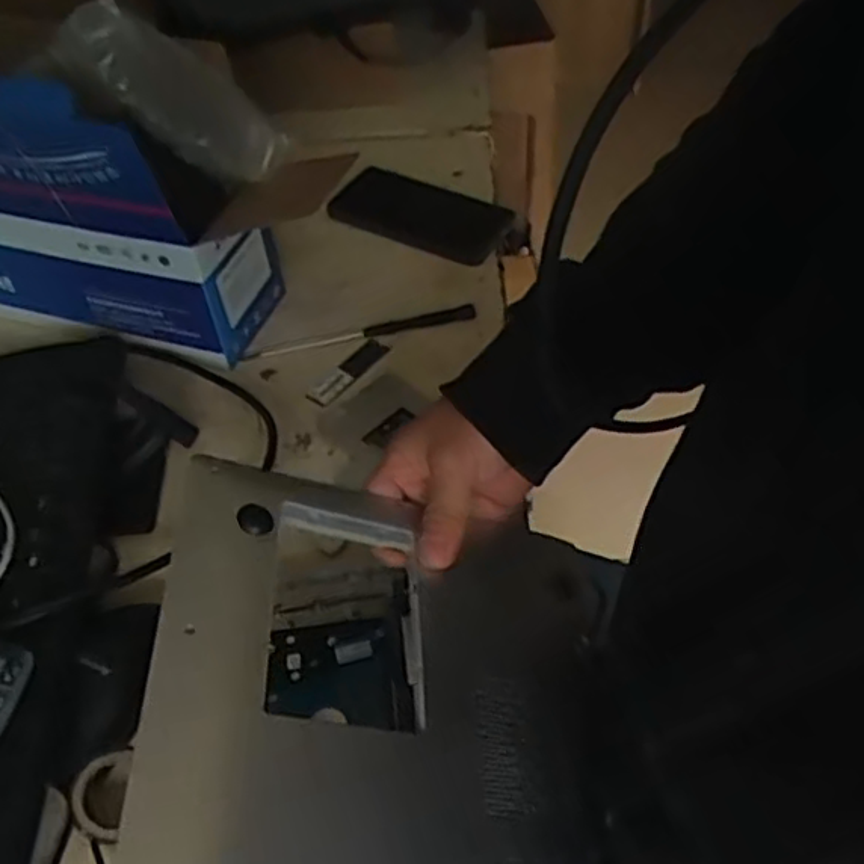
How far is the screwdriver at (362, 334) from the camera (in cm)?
68.7
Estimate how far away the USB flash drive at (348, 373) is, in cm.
64.7
